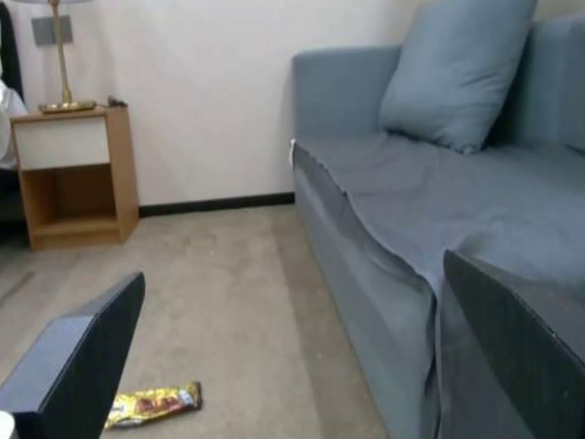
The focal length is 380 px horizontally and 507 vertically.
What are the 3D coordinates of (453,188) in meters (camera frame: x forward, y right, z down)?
(0.822, 0.338, -0.048)

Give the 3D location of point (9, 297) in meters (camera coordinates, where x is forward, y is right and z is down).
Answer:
(1.184, -0.948, 0.196)

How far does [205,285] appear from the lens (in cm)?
124.6

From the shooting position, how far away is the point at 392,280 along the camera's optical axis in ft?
1.94

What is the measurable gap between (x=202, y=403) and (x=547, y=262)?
2.098 feet

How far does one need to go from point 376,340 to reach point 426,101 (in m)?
0.84

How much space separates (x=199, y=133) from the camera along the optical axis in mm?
1855

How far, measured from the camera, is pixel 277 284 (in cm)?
123.4

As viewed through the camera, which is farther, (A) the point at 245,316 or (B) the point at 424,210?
(A) the point at 245,316

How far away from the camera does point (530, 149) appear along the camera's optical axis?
1.15 meters

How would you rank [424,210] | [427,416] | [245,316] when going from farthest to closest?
1. [245,316]
2. [424,210]
3. [427,416]

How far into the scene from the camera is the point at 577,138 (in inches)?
43.69

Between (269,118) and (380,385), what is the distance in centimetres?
137.1

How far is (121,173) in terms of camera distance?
1632 mm

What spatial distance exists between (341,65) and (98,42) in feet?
3.71

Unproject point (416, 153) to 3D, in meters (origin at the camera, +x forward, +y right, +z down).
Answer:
(1.178, 0.375, -0.150)

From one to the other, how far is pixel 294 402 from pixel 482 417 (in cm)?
39.3

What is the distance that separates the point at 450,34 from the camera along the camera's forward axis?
1.31 m

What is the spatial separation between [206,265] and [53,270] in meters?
0.59

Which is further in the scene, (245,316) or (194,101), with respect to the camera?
(194,101)

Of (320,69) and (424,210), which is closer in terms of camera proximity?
(424,210)

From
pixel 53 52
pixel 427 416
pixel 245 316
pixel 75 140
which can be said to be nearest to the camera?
pixel 427 416

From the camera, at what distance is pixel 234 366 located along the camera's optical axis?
2.897 ft
